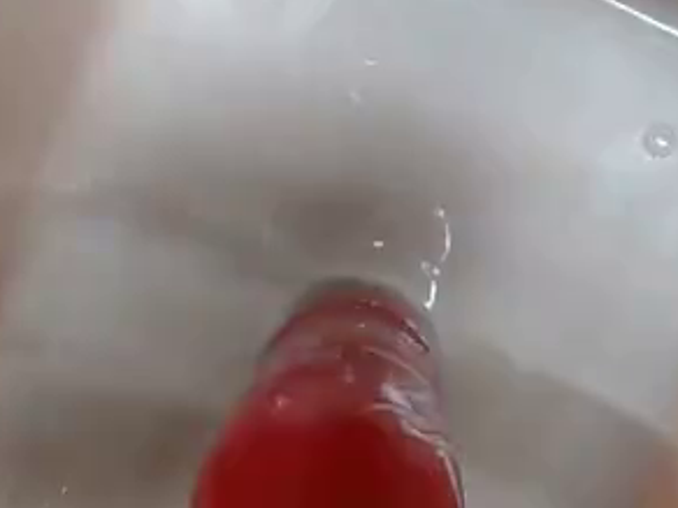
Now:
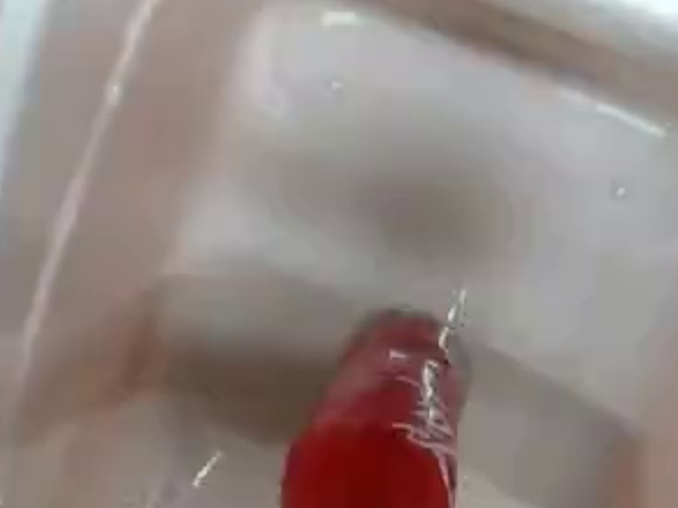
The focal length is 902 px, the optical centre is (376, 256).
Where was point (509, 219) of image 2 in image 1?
[508, 168]
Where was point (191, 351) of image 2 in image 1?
[61, 321]
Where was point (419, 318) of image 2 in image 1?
[375, 296]
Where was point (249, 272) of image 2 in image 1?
[147, 218]
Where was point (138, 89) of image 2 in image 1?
out of view
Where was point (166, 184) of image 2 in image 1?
[32, 78]
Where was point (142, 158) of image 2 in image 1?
out of view
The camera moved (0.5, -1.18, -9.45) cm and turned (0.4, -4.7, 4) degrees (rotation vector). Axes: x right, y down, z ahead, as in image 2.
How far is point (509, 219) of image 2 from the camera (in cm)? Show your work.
Match in image 1: (508, 168)
Lens distortion: small
With the camera's turn undone = (508, 168) rotated by (-0.4, 4.7, -4) degrees = (578, 161)
Parallax in x = 578 - 509 = 69 px
Pixels from centre = 578 - 376 = 202 px
Depth = (focal length · move right - pixels from centre · move ahead) / parallax = (902 · 0.5 - 202 · (-9.45)) / 69 = (451 - (-1908.9)) / 69 = 2359.9 / 69 = 34.2 cm
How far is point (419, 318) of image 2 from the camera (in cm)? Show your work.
Match in image 1: (375, 296)
Lens distortion: small
With the camera's turn undone = (375, 296) rotated by (-0.4, 4.7, -4) degrees = (452, 300)
Parallax in x = 452 - 419 = 33 px
Pixels from centre = 452 - 376 = 76 px
Depth = (focal length · move right - pixels from centre · move ahead) / parallax = (902 · 0.5 - 76 · (-9.45)) / 33 = (451 - (-718.2)) / 33 = 1169.2 / 33 = 35.4 cm
